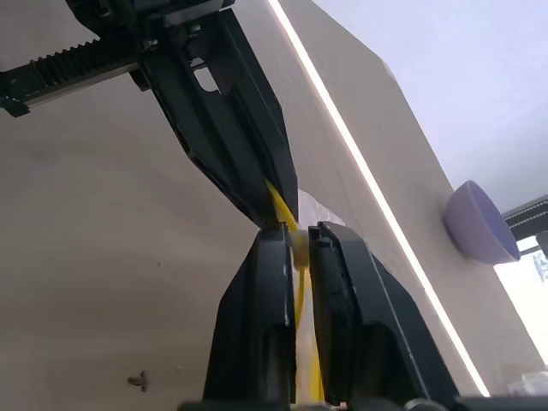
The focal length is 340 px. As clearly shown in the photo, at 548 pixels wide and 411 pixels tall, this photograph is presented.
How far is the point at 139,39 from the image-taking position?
0.359ft

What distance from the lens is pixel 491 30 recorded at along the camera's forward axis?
78.8cm

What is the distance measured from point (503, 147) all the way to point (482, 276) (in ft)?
1.327

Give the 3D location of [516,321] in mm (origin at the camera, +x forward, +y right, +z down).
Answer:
(515, 384, 179)

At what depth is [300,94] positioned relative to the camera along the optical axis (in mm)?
392

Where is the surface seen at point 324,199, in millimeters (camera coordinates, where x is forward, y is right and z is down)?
(310, 50, -7)

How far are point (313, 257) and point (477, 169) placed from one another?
860mm

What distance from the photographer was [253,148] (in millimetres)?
119

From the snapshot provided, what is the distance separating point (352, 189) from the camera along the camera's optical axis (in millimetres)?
359

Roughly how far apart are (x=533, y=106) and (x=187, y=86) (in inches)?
34.79

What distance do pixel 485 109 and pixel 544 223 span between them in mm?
289

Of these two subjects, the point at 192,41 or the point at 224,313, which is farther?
the point at 192,41

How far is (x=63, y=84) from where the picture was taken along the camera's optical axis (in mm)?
113

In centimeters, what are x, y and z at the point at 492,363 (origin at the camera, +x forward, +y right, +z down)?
(38.3, 25.7, 18.1)

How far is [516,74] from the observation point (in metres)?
0.751

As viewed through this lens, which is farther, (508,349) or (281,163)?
(508,349)

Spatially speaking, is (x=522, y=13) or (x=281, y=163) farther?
(x=522, y=13)

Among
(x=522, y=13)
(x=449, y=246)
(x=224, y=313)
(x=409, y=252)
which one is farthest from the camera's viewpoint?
(x=522, y=13)

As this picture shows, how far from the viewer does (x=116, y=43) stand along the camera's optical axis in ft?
0.375

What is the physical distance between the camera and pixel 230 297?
69 mm

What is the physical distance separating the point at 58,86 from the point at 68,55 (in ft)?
0.036

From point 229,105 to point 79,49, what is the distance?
0.055 m

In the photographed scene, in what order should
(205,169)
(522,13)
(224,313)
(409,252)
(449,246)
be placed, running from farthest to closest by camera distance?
(522,13) → (449,246) → (409,252) → (205,169) → (224,313)
